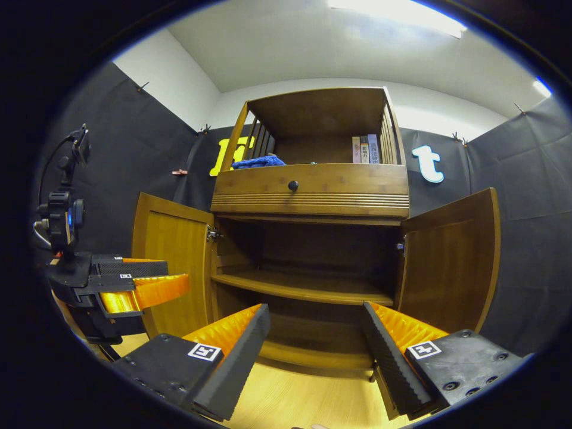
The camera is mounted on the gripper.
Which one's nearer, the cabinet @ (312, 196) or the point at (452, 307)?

The point at (452, 307).

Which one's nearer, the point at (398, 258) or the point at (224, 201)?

The point at (398, 258).

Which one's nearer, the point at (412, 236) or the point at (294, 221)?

The point at (412, 236).

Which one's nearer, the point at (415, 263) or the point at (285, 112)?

The point at (415, 263).

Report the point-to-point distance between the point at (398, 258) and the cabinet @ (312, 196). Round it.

~27 cm.

